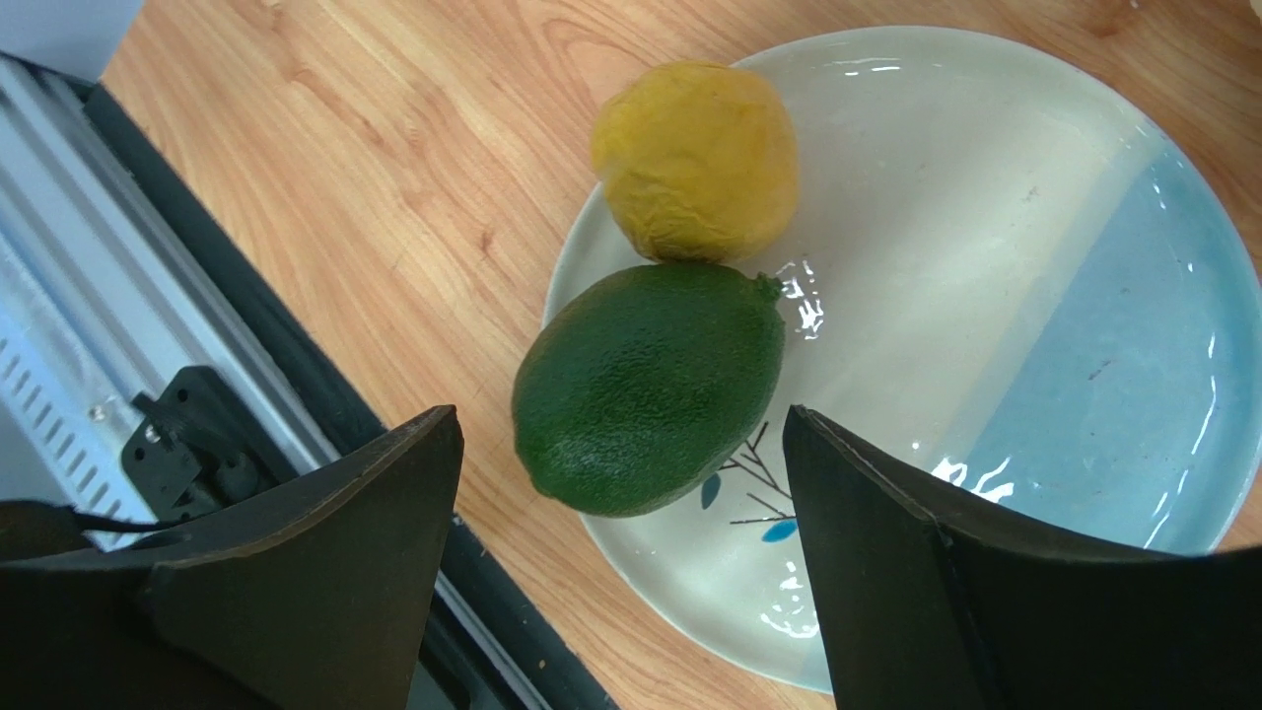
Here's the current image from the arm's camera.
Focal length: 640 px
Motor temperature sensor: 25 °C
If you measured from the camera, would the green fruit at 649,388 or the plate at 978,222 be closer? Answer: The green fruit
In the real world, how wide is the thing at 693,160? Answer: 5.5 centimetres
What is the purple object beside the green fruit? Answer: The object beside the green fruit is not purple but yellow, and it is roundish with a slightly wrinkled surface.
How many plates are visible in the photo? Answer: One plate
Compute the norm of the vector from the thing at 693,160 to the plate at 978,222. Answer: 9.5 centimetres
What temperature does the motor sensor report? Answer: 25 °C
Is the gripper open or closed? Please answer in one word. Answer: Open
